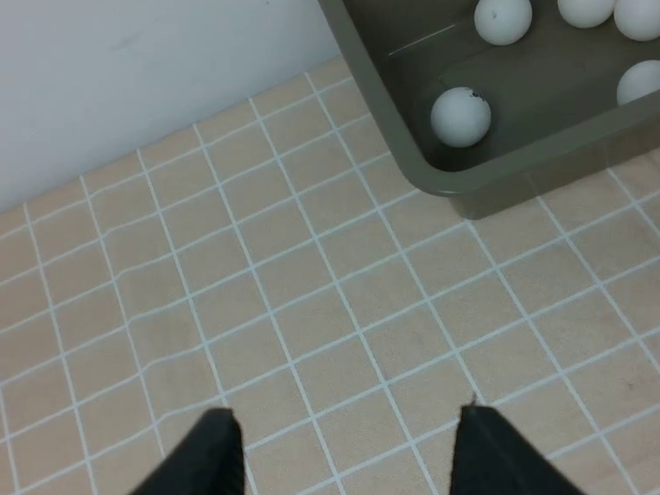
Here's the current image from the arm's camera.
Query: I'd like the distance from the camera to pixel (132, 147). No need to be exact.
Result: 619 mm
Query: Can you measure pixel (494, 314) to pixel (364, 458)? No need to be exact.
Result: 119 mm
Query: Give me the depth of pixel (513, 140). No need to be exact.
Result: 535 mm
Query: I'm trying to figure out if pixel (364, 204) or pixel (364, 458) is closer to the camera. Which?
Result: pixel (364, 458)
